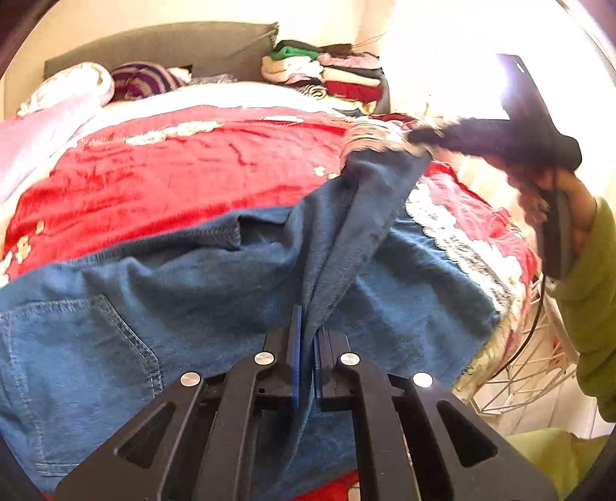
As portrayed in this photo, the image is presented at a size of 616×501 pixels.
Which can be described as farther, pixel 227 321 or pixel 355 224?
pixel 355 224

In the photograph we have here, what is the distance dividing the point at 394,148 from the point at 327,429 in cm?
25.4

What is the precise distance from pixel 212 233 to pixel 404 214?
0.700ft

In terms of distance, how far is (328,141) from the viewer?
0.43 metres

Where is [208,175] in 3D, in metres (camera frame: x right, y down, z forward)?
(-0.115, -0.094, 0.255)

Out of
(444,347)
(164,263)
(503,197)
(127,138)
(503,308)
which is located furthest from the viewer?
(503,197)

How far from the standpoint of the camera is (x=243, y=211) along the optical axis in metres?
0.15

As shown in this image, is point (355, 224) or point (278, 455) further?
point (355, 224)

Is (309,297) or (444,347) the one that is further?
(444,347)

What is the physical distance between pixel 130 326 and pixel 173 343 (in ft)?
0.09

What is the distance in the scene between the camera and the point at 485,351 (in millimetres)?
164

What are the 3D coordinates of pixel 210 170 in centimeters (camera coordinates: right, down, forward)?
(-11.8, -10.4, 26.3)

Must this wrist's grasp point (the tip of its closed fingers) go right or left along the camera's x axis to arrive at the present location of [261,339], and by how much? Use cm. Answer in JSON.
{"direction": "left", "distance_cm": 2.3}

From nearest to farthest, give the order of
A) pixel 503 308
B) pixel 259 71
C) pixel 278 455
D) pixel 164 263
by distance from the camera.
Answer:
pixel 278 455 → pixel 164 263 → pixel 503 308 → pixel 259 71

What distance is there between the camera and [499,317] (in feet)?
0.58

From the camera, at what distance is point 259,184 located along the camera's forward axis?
261mm

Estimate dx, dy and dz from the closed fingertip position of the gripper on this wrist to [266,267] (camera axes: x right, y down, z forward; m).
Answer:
(-0.022, -0.027, 0.001)

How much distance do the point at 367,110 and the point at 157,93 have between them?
152.5 centimetres

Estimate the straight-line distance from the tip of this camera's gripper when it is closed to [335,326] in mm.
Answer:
30

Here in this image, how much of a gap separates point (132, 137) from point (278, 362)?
19.89 inches

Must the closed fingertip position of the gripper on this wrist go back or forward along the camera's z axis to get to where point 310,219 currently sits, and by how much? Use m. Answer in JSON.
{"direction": "forward", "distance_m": 0.023}

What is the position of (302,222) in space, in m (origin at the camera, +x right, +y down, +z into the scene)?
(-0.002, -0.020, 0.151)

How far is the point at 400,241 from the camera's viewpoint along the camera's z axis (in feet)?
0.67

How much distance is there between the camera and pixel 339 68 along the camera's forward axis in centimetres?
137.7

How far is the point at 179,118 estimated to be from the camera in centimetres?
44.6

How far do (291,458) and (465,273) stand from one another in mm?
232

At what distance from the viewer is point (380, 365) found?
13.3 cm
